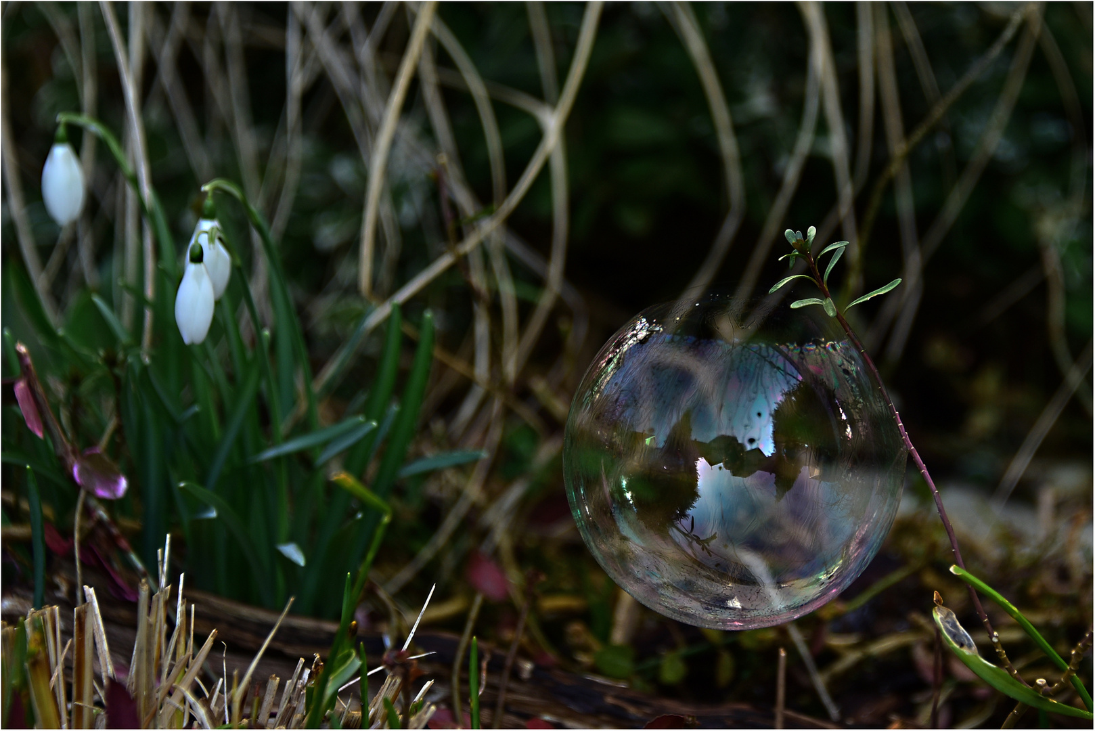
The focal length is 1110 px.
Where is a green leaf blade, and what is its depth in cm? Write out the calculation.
Pixel: (310, 440)
Edge pixels: (249, 460), (365, 419)
Size in the image = sqrt((365 - 249)**2 + (460 - 419)**2) = 123 px
True size ~ 3.2 cm
Depth = focal length * true size / size in the image = 1110 * 3.2 / 123 = 28.9 cm
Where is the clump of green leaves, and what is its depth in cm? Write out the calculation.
Pixel: (816, 273)
Edge pixels: (783, 235), (864, 302)
Size in the image = sqrt((864 - 783)**2 + (302 - 235)**2) = 105 px
True size ~ 2.1 cm
Depth = focal length * true size / size in the image = 1110 * 2.1 / 105 = 22.2 cm
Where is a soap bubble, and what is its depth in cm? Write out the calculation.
Pixel: (731, 463)
Edge pixels: (576, 394), (888, 529)
Size in the image = sqrt((888 - 576)**2 + (529 - 394)**2) = 340 px
True size ~ 7.3 cm
Depth = focal length * true size / size in the image = 1110 * 7.3 / 340 = 23.8 cm
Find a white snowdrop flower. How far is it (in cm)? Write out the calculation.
Pixel: (212, 248)
Edge pixels: (206, 198), (219, 298)
Size in the image = sqrt((219 - 206)**2 + (298 - 198)**2) = 101 px
True size ~ 2.5 cm
Depth = focal length * true size / size in the image = 1110 * 2.5 / 101 = 27.5 cm
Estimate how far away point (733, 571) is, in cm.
23.7
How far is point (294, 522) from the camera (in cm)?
30.7
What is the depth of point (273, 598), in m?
0.304
